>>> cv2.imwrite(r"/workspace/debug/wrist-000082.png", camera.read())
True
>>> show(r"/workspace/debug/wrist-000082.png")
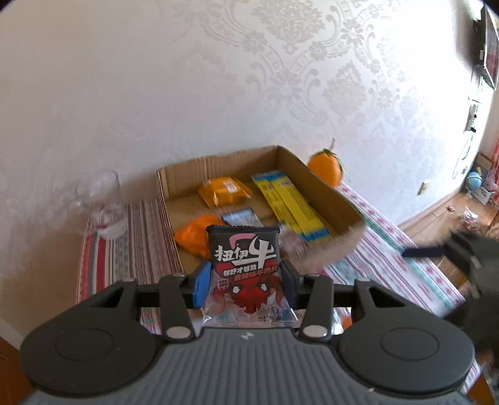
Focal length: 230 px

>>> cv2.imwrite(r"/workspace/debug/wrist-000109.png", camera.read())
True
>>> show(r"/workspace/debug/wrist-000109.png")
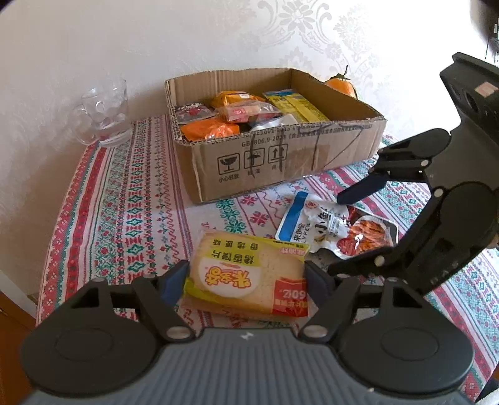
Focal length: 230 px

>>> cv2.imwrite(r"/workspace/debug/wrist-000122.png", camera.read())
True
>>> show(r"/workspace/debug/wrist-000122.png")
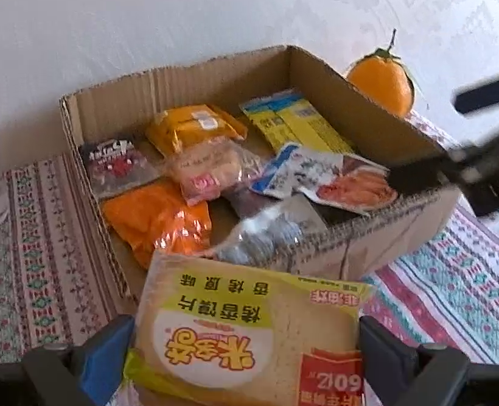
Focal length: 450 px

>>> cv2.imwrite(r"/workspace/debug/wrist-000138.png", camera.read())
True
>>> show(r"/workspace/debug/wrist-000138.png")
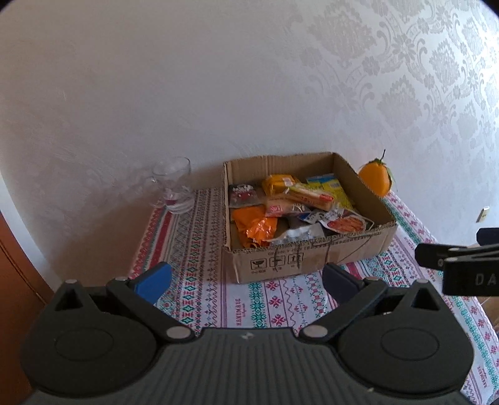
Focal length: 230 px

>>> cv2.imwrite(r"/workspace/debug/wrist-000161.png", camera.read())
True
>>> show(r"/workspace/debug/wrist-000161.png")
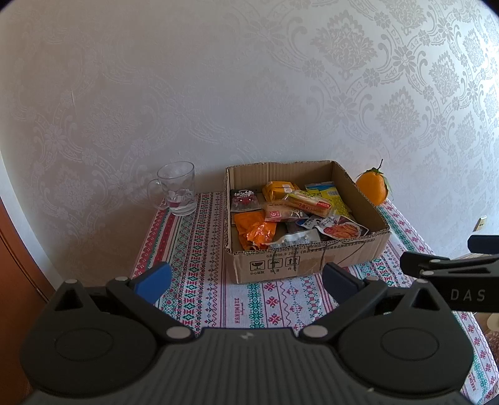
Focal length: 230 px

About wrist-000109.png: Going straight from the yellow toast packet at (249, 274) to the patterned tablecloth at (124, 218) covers 148 millimetres.
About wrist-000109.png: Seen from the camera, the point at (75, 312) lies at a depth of 56 millimetres.
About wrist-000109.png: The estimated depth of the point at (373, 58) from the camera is 451 millimetres.
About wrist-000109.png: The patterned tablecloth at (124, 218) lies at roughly 213 millimetres from the camera.
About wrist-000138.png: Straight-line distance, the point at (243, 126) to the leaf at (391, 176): 339 millimetres.
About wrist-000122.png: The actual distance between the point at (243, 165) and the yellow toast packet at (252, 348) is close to 225 millimetres.
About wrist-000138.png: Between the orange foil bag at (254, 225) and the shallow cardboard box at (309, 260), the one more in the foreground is the shallow cardboard box.
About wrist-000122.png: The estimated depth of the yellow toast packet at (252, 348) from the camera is 136 millimetres.
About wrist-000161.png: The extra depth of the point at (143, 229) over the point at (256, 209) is 148 millimetres.
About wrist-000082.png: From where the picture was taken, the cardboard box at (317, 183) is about 380 millimetres away.
